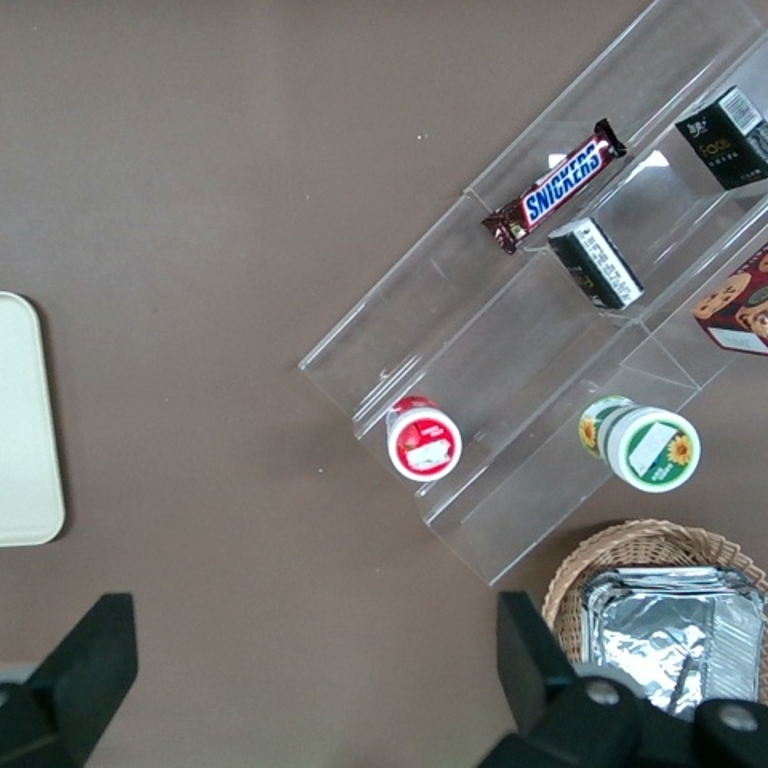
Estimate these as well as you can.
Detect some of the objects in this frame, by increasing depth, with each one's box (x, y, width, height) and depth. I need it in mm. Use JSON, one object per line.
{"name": "white green-lidded container", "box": [579, 397, 122, 96], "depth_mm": 390}
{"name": "chocolate candy bar", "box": [547, 218, 96, 91], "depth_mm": 428}
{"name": "white red-lidded container", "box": [387, 395, 75, 88], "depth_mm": 428}
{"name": "chocolate candy bar", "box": [483, 120, 144, 134], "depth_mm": 511}

